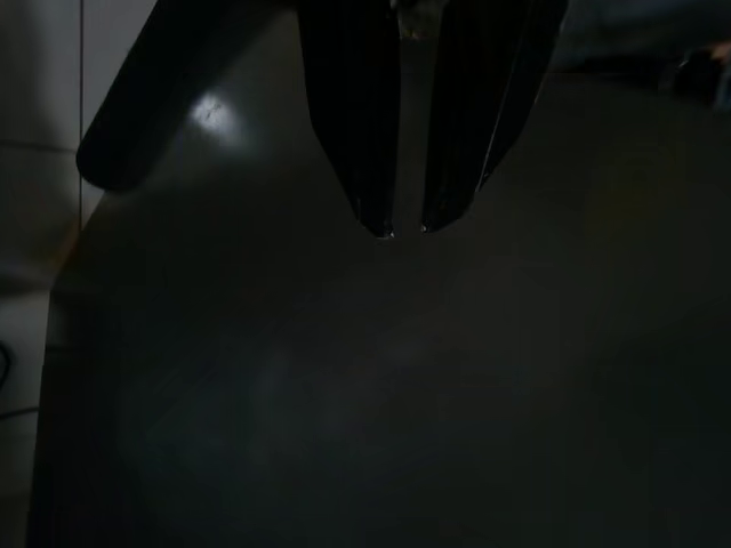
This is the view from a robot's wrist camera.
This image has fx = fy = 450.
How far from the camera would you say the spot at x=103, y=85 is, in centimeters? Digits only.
63.1
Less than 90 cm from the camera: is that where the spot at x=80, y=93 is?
Yes
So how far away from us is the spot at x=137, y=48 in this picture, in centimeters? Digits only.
62.2
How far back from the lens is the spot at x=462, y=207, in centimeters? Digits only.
8.9
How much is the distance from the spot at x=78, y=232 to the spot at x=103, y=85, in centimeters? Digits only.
23.3
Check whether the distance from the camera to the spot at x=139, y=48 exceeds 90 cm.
No
